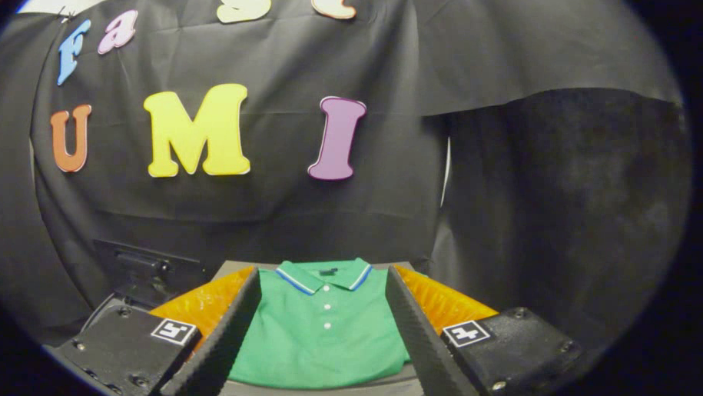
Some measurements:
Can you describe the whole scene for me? A green polo shirt with a blue and white trimmed collar lies folded on a greyish surface, seen between the two jaws of a gripper with orange parts. Behind it hangs black fabric decorated with colourful letters, including a row that reads UMI.
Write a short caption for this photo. Folded green polo shirt before a black backdrop
As seen in the photo, which lies farther from the camera: the point at (437, 29) or the green polo shirt located at (323, 340)? The point at (437, 29).
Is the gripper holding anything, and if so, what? No, it doesn't appear to be holding anything.
In the actual world, the green polo shirt located at (323, 340) is how far from the point at (437, 29)? Roughly is fine. 83 centimeters.
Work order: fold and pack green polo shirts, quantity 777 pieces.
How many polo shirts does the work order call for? The work order calls for 777 pieces.
